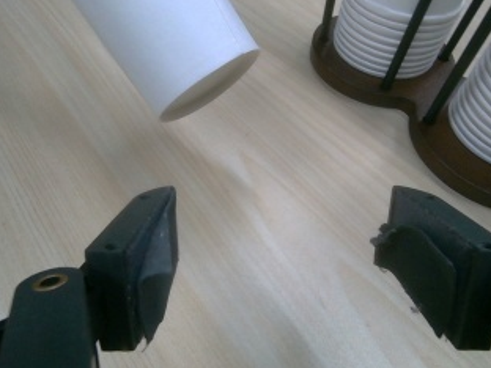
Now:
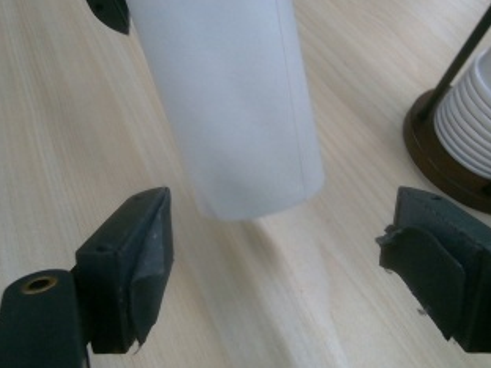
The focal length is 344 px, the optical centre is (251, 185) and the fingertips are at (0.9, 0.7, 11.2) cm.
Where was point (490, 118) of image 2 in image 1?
[366, 19]
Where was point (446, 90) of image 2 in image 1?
[332, 16]
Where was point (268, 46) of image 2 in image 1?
out of view
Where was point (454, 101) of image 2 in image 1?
[341, 15]
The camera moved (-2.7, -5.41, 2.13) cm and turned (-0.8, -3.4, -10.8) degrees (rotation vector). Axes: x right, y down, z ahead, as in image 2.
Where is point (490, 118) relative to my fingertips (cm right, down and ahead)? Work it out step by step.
In image 1: (366, 19)
Lens distortion: small
Corrected for the turn = (366, 19) rotated by (0.8, 3.4, 10.8) degrees = (421, 36)
Shift in y = 36 - 118 = -82 px
Pixels from centre = 36 - 185 = -149 px
Depth = (focal length * move down - pixels from centre * move ahead) / shift = (344 * (-5.41) - (-149) * 2.13) / (-82) = (-1861.04 - (-317.37)) / (-82) = -1543.67 / (-82) = 18.8 cm
Right of the camera = (x - centre x) * depth / focal length = (490 - 251) * 18.8 / 344 = 13.1 cm
Down from the camera = (y - centre y) * depth / focal length = (118 - 185) * 18.8 / 344 = -3.7 cm
Offset = (right, down, depth) - fingertips = (13.1, -3.7, 18.8) - (0.9, 0.7, 11.2) = (12.2, -4.4, 7.6) cm
Between the fingers? no
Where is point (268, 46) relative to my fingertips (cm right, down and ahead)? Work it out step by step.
In image 1: out of view, so can't triangulate
Depth by eye ~ 10.3 cm
Right of the camera = (x - centre x) * depth / focal length = (268 - 251) * 10.3 / 344 = 0.5 cm
Down from the camera = (y - centre y) * depth / focal length = (46 - 185) * 10.3 / 344 = -4.2 cm
Offset = (right, down, depth) - fingertips = (0.5, -4.2, 10.3) - (0.9, 0.7, 11.2) = (-0.4, -4.9, -0.9) cm
Between the fingers? no
